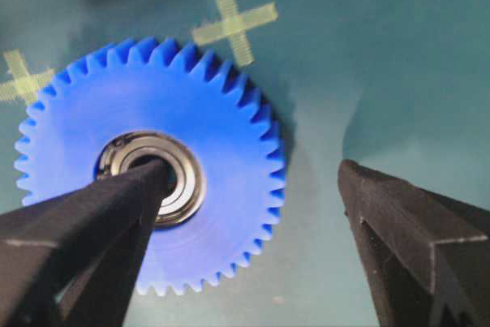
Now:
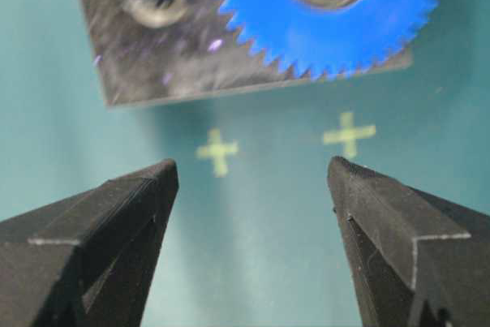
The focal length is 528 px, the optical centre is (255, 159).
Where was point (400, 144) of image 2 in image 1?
[325, 27]
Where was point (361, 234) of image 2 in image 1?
on the gripper
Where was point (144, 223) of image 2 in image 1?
on the gripper
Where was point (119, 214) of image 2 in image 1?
on the gripper
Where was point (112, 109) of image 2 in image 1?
out of view
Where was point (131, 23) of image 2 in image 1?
out of view
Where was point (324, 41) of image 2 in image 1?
out of view
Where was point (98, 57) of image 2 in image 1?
out of view
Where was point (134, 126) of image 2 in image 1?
out of view
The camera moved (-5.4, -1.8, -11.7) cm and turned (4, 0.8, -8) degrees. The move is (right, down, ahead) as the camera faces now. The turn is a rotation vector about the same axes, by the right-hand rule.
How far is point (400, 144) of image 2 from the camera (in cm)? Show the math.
Same point in image 1: (325, 27)
Lens distortion: small
With the camera's turn undone = (325, 27) rotated by (-4, -0.8, 8) degrees = (331, 76)
Shift in x = 331 - 400 = -69 px
Pixels from centre = 331 - 255 = 76 px
Depth = (focal length * move right - pixels from centre * move ahead) / shift = (528 * (-5.4) - 76 * (-11.7)) / (-69) = (-2851.2 - (-889.2)) / (-69) = -1962 / (-69) = 28.4 cm
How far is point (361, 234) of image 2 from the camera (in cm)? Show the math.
Same point in image 1: it moves with the camera, so can't triangulate
Depth by eye: about 13.4 cm
